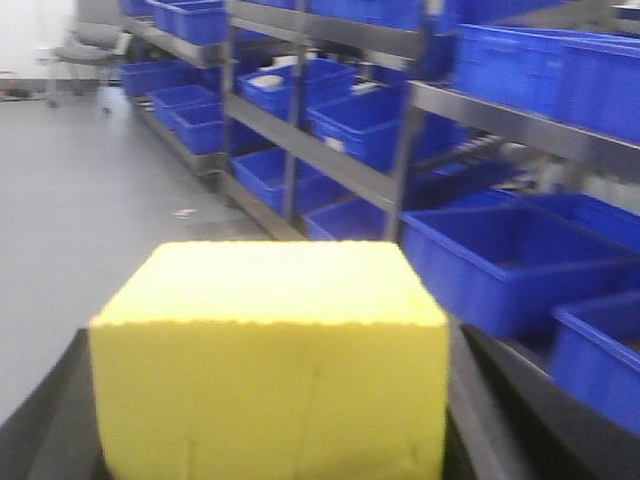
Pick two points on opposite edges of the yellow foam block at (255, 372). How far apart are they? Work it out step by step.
Actual span ≈ 4.9 cm
Opposite edges: (92, 372), (446, 372)
Apparent span = 446 - 92 = 354 px
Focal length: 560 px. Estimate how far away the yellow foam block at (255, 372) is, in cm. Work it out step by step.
Depth = focal length · actual span / apparent span = 560 · 4.9 / 354 = 7.8 cm
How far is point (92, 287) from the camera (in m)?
2.049
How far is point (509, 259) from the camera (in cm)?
166.1
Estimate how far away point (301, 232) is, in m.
2.170
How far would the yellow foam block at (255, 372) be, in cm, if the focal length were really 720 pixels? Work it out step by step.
Depth = focal length · actual span / apparent span = 720 · 4.9 / 354 = 10.0 cm
